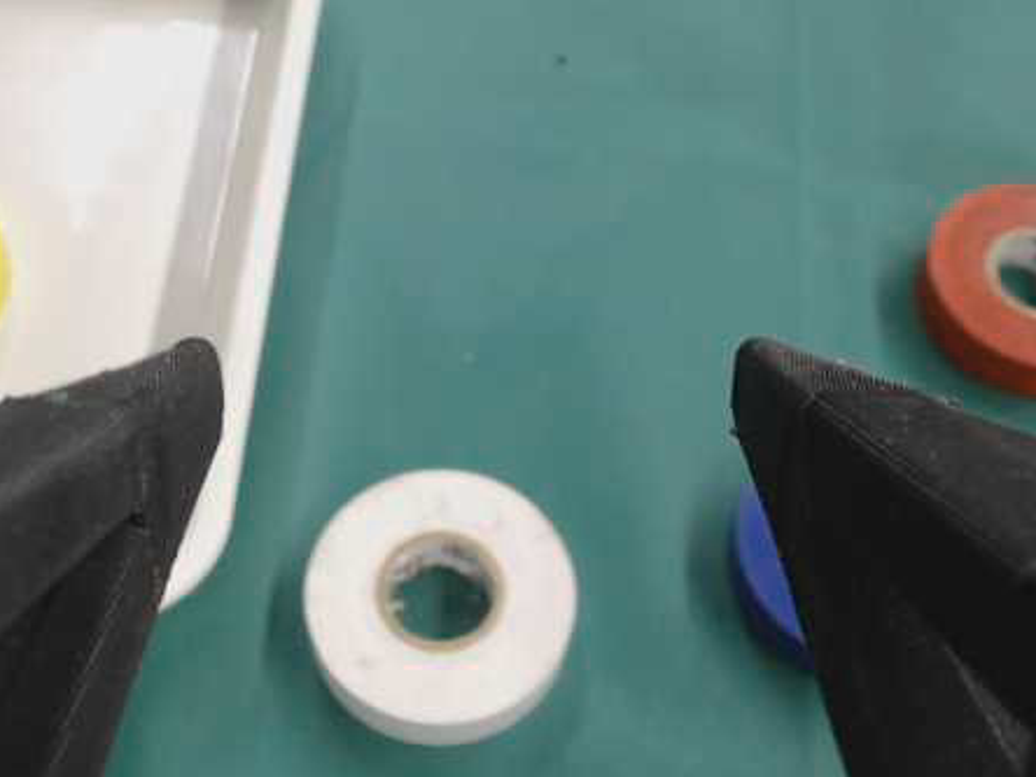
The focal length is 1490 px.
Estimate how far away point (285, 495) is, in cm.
44.9
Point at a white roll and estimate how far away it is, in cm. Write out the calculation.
Location: (435, 694)
Opposite edges: (439, 470), (439, 743)
Apparent span = 743 - 470 = 273 px
Physical span ~ 7.9 cm
Depth = focal length * physical span / apparent span = 1490 * 7.9 / 273 = 43.1 cm
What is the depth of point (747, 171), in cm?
52.5
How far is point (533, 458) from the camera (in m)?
0.460
